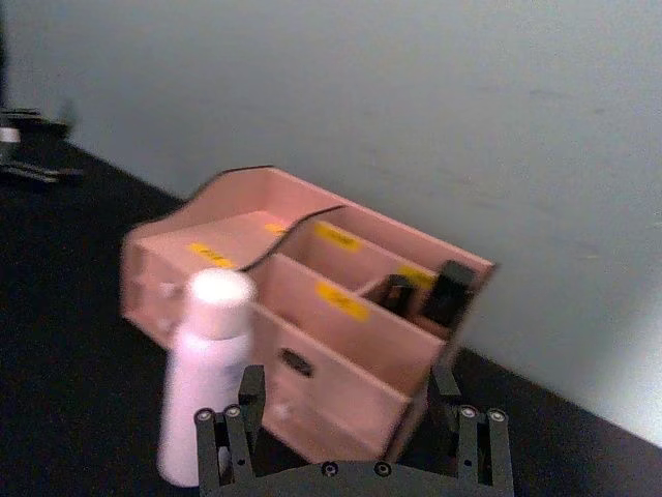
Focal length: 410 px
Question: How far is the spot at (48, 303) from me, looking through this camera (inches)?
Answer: roughly 15.1 inches

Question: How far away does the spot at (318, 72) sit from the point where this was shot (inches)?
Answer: roughly 19.8 inches

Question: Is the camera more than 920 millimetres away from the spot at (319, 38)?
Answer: no

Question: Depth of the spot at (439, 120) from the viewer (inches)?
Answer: roughly 17.7 inches

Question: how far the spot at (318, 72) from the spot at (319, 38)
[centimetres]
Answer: roughly 3.9 centimetres

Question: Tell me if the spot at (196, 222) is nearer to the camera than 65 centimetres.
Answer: yes

